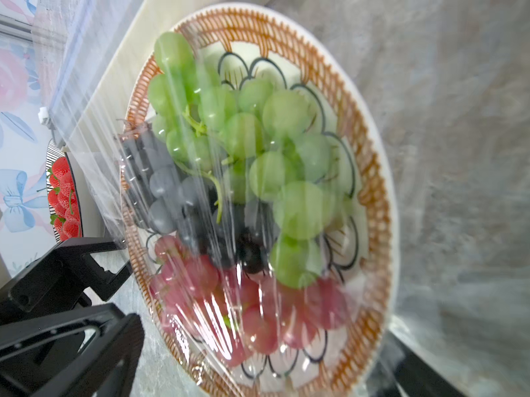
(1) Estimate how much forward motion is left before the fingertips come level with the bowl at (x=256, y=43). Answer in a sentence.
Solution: Depth-wise, along the approach, the bowl at (x=256, y=43) lies in front of the fingers by 0.050 metres.
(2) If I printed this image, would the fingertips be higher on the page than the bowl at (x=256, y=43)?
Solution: No.
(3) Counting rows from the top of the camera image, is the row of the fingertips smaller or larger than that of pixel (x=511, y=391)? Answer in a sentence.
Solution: The row number is smaller for the fingertips.
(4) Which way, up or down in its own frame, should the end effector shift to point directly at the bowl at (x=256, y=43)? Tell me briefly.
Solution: The gripper should go up.
